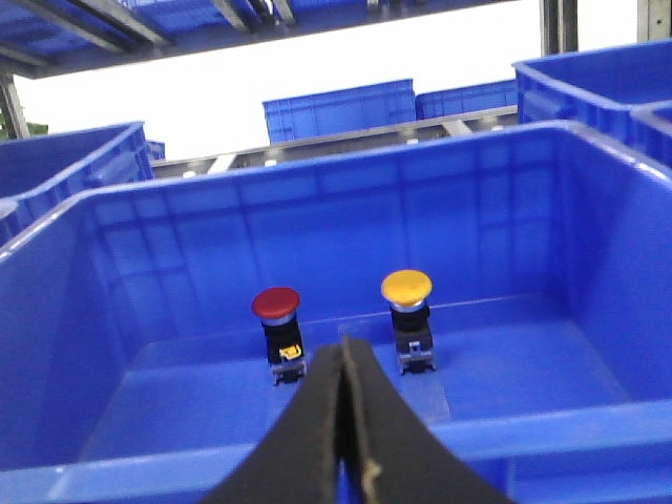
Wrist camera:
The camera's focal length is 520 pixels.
Question: Find a blue box. Give the pixel, then the depth in centimeters. Answer in JSON.
Answer: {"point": [316, 173], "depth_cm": 44.0}

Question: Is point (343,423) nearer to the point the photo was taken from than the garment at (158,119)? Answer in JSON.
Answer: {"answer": null}

Question: How far back from the lens is point (546,190)? Report lengths in centimeters. Answer in JSON.
Answer: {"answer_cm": 44.5}

Question: Find the distance between point (352,93) and the camera. Report lengths in centimeters. Answer in JSON.
Answer: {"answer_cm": 146.9}

